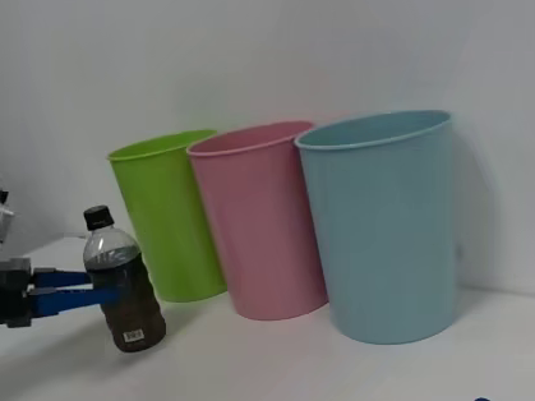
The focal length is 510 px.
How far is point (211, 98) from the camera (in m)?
0.693
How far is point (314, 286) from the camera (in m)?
0.606
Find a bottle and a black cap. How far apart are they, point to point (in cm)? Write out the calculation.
Bottle: pixel (135, 319), depth ≈ 58.6 cm
Black cap: pixel (93, 217), depth ≈ 55.3 cm
Gap in the image plane ≈ 12.1 cm
Depth gap = 58.6 − 55.3 = 3.3 cm
Straight-line distance = √(gap in the image plane² + depth gap²) = √(12.1² + 3.3²) = 12.5 cm
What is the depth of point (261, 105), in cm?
64.9
